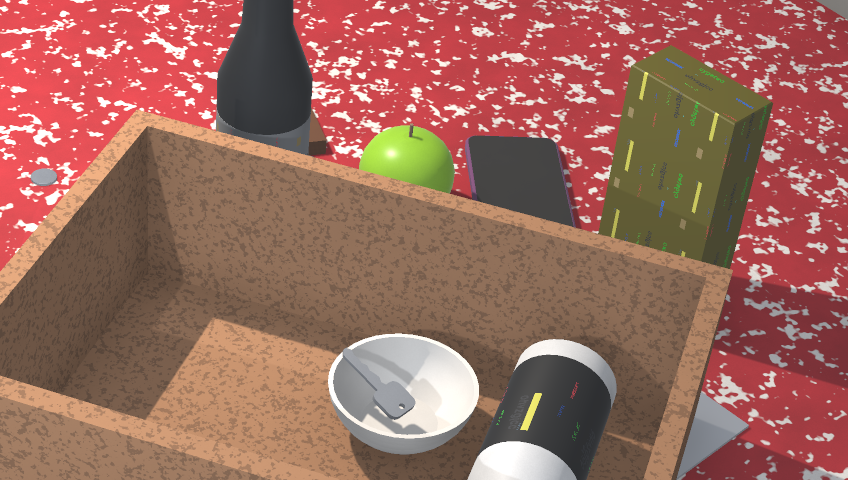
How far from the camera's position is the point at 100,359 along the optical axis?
3.548 feet

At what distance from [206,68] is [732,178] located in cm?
46.0

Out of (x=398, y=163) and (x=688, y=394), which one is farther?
(x=398, y=163)

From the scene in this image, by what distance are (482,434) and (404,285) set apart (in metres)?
0.10

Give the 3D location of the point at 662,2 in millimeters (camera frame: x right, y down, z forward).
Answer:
(205, -204, 1499)

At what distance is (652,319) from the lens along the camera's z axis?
104.3cm

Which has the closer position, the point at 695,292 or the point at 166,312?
the point at 695,292

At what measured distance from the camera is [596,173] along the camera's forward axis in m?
1.29

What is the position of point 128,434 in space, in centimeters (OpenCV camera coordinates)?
(-14.7, 9.7, 87.2)

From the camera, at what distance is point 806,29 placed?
4.873 feet

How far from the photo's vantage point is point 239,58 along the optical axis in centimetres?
107.3

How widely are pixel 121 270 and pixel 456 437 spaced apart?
238 millimetres

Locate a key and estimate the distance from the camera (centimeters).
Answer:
(384, 392), 104.1 centimeters

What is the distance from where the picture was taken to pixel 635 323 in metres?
1.05

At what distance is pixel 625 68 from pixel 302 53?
40.2 cm

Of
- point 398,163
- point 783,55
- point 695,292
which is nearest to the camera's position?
point 695,292

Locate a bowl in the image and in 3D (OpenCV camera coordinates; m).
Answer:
(423, 379), at (0.000, 0.086, 1.076)

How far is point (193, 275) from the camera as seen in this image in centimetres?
114.0

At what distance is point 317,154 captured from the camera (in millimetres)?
1279
